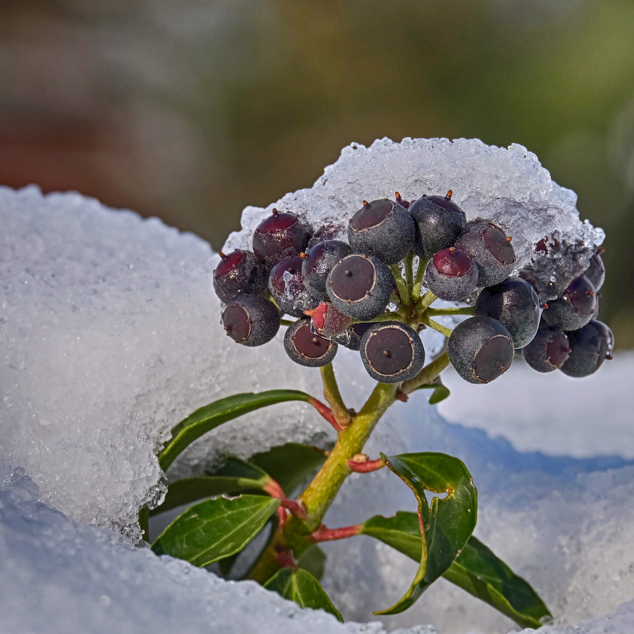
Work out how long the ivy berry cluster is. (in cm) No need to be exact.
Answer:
Estimated 5 centimeters.
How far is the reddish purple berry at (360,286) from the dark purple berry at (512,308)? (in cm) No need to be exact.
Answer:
~2 centimeters
